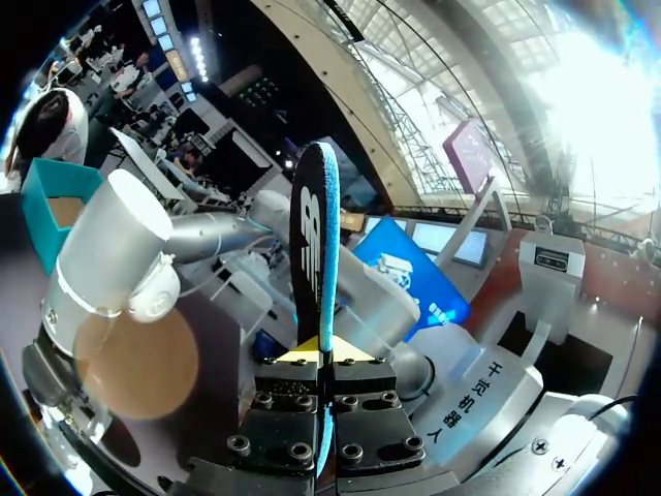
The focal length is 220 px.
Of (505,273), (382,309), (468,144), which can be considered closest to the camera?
(382,309)

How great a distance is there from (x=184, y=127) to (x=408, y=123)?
646.3cm

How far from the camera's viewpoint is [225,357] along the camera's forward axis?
2.233ft

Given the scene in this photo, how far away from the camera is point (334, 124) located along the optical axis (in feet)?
18.499

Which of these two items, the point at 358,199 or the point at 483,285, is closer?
the point at 483,285

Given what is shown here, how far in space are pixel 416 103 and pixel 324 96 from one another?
250.4 cm

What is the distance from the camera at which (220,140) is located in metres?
5.162

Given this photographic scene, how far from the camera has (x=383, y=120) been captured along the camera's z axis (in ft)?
17.113

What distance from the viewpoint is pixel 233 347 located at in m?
0.781

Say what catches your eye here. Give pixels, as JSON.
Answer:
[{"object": "flat blue foam insole", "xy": [312, 228]}]

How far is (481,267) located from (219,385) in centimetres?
274.9

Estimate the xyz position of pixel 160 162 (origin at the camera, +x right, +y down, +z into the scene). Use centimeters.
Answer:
(-228.1, -122.9, 212.8)

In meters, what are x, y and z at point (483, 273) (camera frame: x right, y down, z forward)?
(1.820, 0.235, 2.091)

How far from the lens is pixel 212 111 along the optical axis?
4.835m

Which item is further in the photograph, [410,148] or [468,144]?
[410,148]

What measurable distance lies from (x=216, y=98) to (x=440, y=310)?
7.390 m

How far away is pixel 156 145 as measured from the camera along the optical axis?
14.552 ft

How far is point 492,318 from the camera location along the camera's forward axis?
1.628 meters
